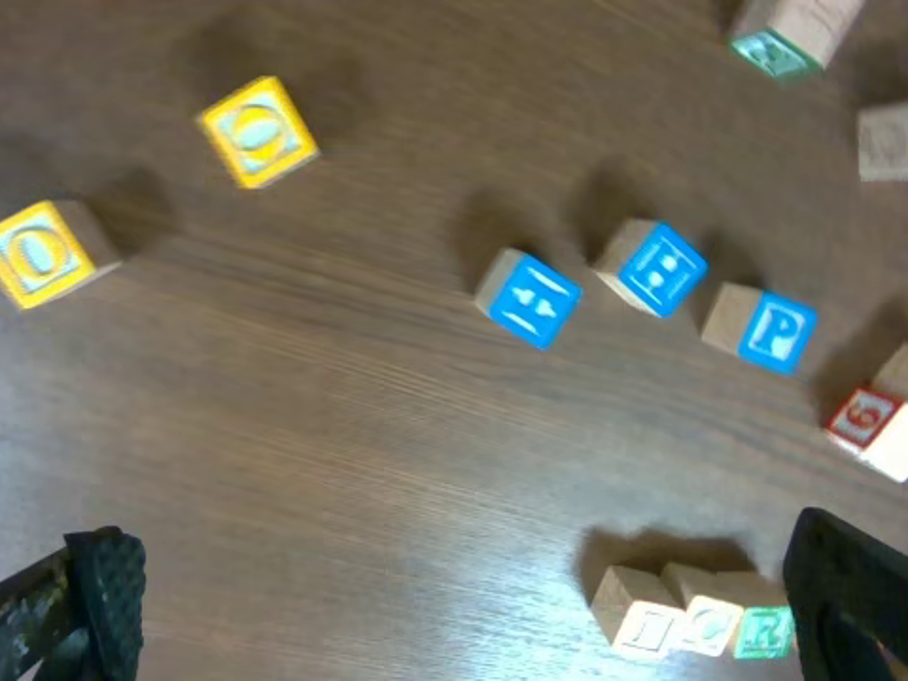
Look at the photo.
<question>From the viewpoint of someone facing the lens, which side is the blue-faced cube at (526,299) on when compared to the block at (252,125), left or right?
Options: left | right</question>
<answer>left</answer>
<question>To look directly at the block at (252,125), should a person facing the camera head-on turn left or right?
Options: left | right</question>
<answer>right</answer>
